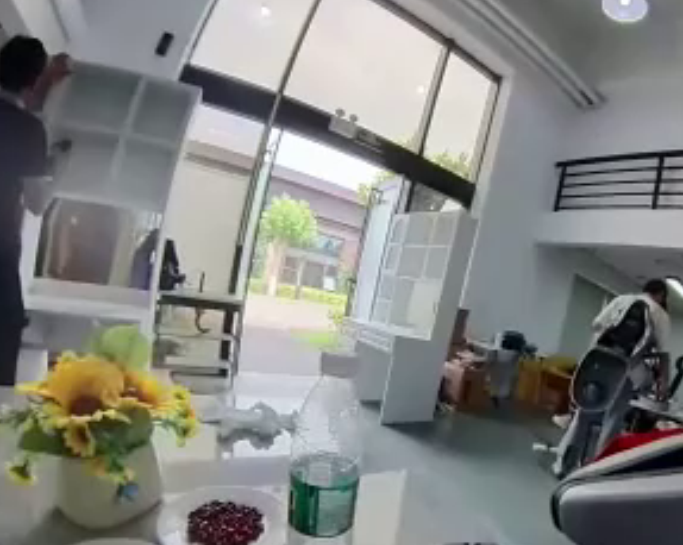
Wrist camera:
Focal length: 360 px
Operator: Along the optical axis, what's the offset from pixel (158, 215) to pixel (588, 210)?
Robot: Around 2.1 m deeper.
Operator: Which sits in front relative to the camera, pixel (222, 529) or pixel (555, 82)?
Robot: Pixel (222, 529) sits closer.
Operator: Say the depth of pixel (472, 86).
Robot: 4.5 m from the camera.
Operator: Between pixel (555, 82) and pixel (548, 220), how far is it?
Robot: roughly 2.0 m
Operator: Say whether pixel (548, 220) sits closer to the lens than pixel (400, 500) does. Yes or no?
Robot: No
